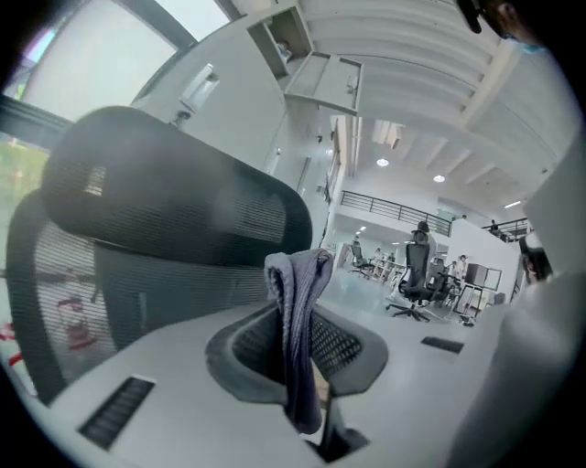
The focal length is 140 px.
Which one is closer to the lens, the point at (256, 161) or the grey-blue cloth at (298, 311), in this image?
The grey-blue cloth at (298, 311).
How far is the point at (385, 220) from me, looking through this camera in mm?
5861 millimetres.
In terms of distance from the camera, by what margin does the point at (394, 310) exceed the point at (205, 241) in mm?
1528 millimetres.
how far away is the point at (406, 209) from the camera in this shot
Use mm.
5432 millimetres.
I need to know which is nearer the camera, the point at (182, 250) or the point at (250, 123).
The point at (182, 250).
